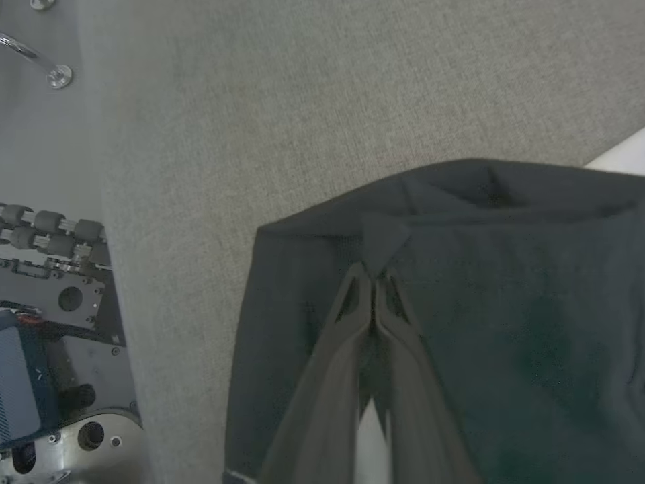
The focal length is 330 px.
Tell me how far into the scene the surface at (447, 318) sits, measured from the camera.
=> roughly 12.8 cm
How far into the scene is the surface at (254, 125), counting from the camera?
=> roughly 16.5 cm
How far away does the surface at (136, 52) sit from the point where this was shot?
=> roughly 18.1 cm
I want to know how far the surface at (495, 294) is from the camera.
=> roughly 12.5 cm
